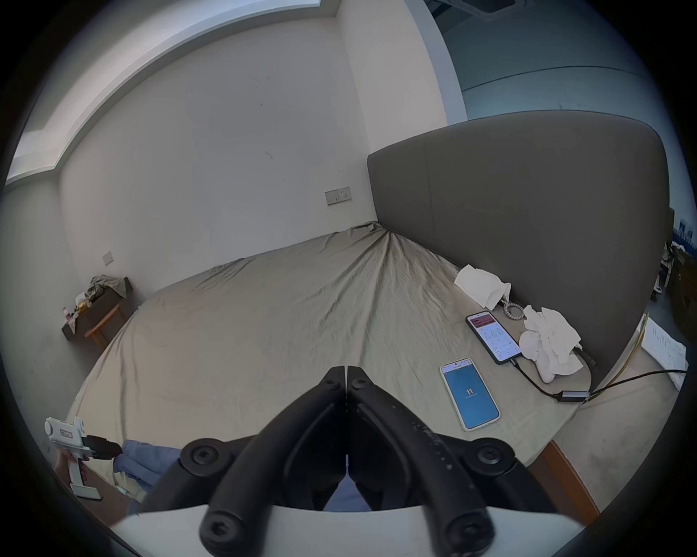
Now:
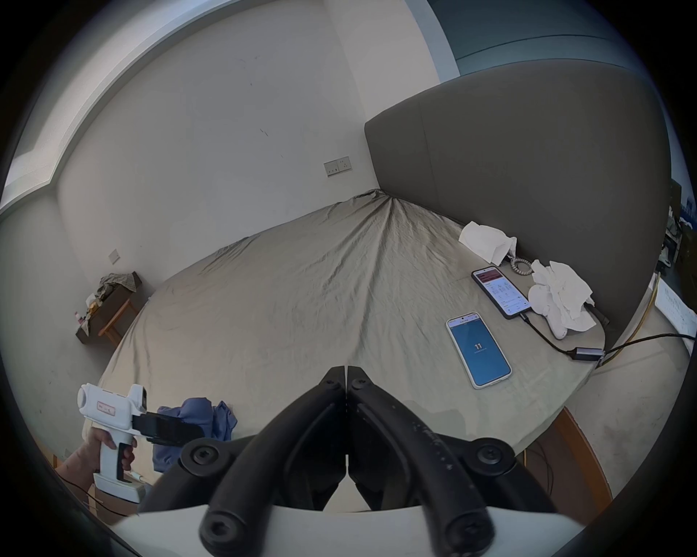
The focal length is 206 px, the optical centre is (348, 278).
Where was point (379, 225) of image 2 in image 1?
[376, 261]
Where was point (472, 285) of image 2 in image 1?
[466, 330]
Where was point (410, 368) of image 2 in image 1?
hidden
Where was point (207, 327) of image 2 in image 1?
[199, 351]
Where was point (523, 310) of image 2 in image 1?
[513, 356]
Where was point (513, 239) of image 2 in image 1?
[507, 285]
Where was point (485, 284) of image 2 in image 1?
[478, 329]
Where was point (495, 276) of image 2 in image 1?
[488, 322]
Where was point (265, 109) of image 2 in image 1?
[272, 131]
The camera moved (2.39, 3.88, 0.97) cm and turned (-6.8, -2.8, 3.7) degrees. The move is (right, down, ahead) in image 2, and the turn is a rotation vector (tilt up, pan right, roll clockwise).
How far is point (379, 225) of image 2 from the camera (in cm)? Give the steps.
Same point in image 1: (376, 261)
Lens distortion: small
With the camera's turn undone = (376, 261) rotated by (6.8, 2.8, -3.7) degrees = (385, 234)
Shift in y = 234 - 225 = 9 px, too small to triangulate
Depth by eye ≈ 84.6 cm
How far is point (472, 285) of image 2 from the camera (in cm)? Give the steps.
Same point in image 1: (466, 330)
Lens distortion: too large to triangulate
Depth by eye ≈ 42.7 cm
